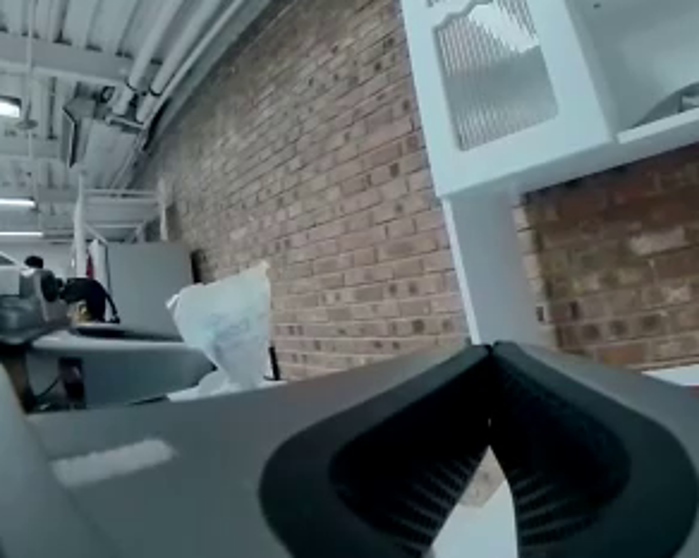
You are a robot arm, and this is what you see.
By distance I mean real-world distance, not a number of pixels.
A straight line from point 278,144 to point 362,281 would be 2.4 feet long.
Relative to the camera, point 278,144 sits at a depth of 5.1 feet.
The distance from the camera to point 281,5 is 5.0 feet.
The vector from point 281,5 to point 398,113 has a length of 3.5 feet.
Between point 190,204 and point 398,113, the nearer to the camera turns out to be point 398,113.
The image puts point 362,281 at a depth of 4.1 feet.
